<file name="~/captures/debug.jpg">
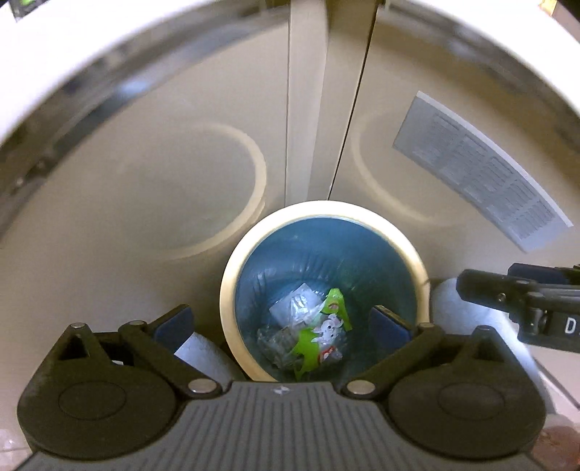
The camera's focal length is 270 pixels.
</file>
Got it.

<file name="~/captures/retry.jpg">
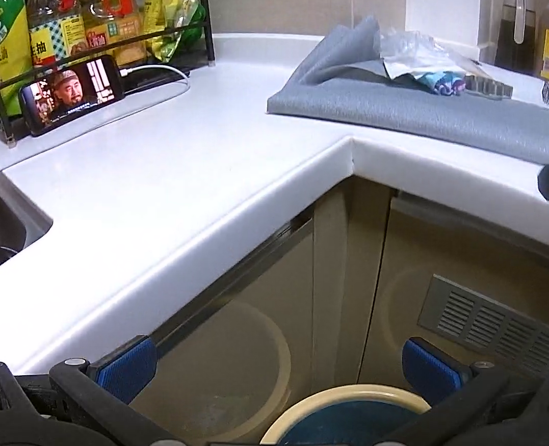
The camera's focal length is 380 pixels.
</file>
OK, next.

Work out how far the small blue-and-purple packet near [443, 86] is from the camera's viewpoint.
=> 44.3 cm
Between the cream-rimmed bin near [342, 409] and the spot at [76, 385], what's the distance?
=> 48.1 cm
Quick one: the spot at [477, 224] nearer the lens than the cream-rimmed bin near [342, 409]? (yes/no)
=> Yes
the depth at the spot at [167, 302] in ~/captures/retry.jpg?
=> 21.8 cm
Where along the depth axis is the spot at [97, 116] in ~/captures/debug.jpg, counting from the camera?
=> 10.5 cm
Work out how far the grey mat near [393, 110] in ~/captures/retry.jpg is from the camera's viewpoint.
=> 34.8 cm
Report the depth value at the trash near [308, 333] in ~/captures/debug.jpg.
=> 47.5 cm
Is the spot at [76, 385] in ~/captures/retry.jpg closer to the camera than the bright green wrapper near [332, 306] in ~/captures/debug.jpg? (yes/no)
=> Yes
